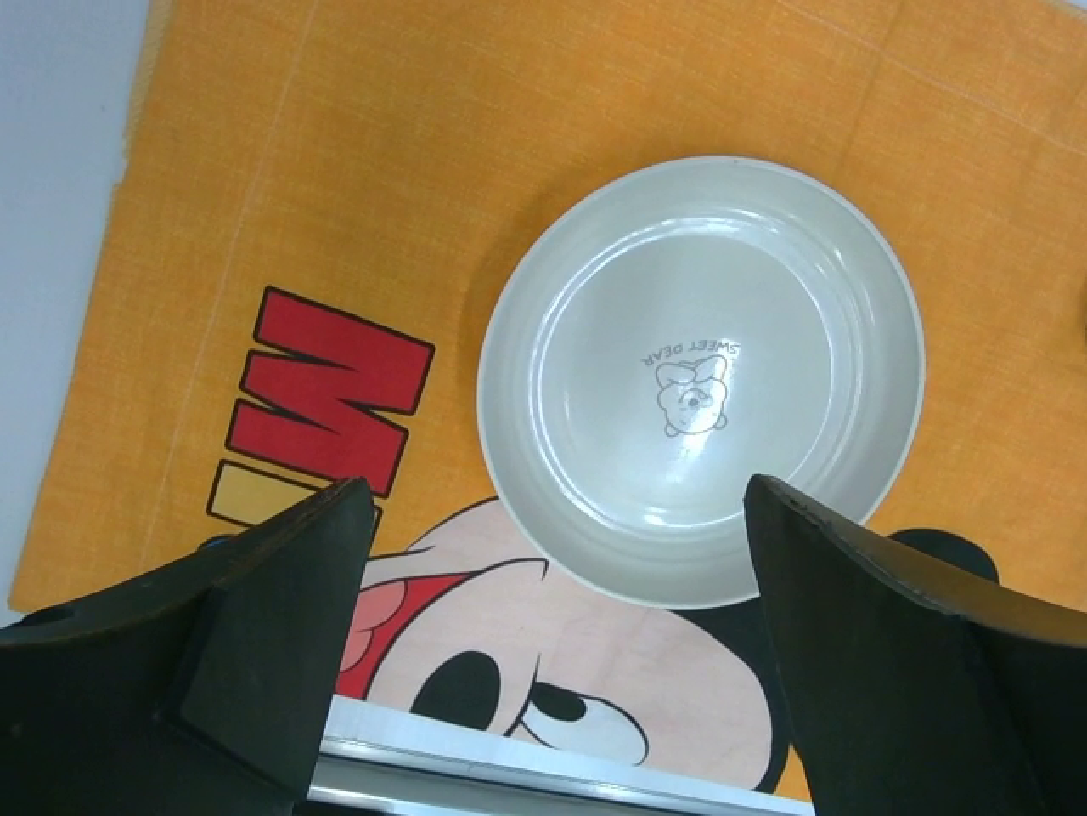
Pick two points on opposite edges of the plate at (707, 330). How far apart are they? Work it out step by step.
Real span ≈ 19.5 cm
Edges: (508, 508), (889, 246)
Apparent span = √((889 - 508)² + (508 - 246)²) = 462 px
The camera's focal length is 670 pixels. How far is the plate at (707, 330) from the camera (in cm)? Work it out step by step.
Depth = focal length × real span / apparent span = 670 × 19.5 / 462 = 28.3 cm
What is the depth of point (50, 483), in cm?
28.4
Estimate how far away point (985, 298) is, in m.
0.315
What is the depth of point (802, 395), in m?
0.311
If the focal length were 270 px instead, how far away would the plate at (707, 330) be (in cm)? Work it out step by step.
Depth = focal length × real span / apparent span = 270 × 19.5 / 462 = 11.4 cm
